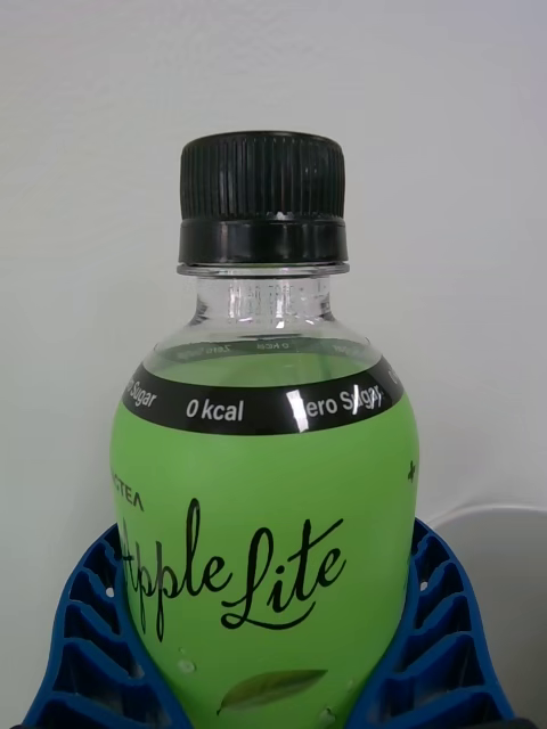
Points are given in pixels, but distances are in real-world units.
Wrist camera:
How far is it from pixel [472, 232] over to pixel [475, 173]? 37 mm
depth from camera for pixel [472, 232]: 298 mm
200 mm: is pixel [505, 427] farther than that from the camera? yes
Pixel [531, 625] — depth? 351 mm
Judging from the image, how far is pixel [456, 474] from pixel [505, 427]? 57 mm
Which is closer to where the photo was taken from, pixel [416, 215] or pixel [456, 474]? pixel [416, 215]
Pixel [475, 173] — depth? 289 mm
